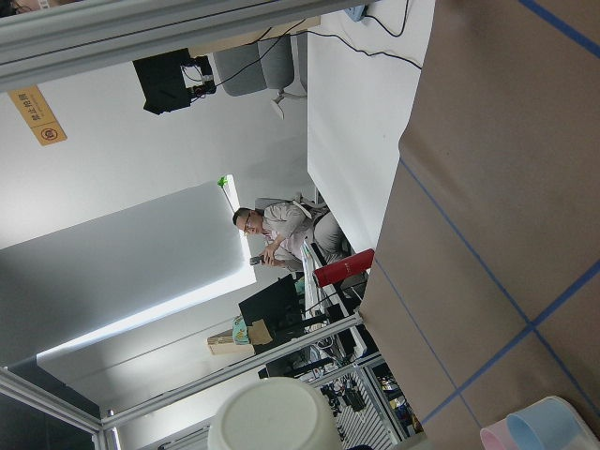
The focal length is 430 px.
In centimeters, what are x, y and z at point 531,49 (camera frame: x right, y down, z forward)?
(27.3, -20.7, 51.3)

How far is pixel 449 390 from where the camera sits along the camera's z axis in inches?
41.69

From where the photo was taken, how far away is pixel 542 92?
518 millimetres

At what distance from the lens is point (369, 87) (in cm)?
113.4

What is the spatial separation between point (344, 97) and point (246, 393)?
1.185 m

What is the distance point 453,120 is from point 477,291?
317 millimetres

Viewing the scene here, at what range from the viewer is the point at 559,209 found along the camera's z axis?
556mm

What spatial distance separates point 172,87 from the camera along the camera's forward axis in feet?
4.120

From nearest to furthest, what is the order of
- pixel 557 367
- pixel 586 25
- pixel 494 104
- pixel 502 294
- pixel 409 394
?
pixel 586 25, pixel 494 104, pixel 557 367, pixel 502 294, pixel 409 394

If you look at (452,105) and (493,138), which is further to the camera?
(452,105)

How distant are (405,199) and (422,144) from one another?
6.52 inches

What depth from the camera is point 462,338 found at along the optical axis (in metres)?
0.910

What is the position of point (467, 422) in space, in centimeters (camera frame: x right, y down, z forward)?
(39.3, 47.0, 102.3)

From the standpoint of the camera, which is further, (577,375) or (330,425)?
(577,375)

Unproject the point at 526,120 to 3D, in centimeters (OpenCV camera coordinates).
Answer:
(28.9, -13.2, 55.5)

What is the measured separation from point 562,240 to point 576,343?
0.520ft

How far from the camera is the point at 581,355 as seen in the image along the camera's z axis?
60.5 centimetres

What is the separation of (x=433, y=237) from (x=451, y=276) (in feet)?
0.274

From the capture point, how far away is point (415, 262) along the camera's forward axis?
0.991 meters

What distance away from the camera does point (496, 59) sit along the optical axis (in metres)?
0.567

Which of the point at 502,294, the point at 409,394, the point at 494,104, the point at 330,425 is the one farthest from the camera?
the point at 409,394

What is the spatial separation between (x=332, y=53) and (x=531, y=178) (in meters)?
0.848
